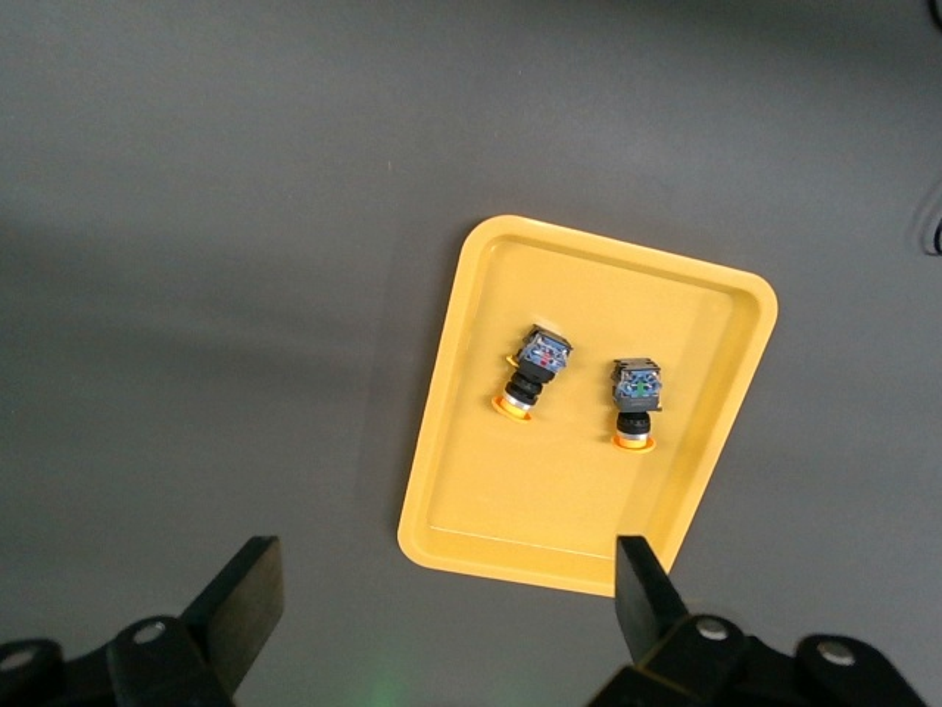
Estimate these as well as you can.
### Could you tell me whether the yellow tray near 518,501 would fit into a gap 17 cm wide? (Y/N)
N

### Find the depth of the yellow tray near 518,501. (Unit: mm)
548 mm

